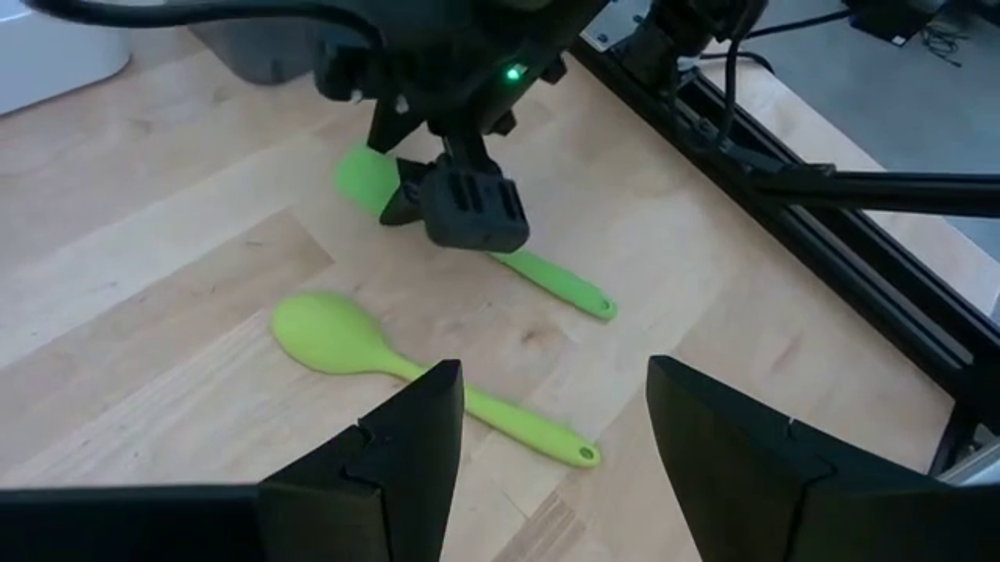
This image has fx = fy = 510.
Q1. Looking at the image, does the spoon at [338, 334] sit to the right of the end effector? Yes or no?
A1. no

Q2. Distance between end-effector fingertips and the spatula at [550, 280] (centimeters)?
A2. 23.0

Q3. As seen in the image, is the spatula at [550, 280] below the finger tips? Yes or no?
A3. no

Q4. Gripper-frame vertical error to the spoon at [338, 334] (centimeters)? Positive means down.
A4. 6.7

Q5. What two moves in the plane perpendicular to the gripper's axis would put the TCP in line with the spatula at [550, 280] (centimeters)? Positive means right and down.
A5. [2.0, 5.6]

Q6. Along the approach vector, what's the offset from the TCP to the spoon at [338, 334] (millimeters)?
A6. 161

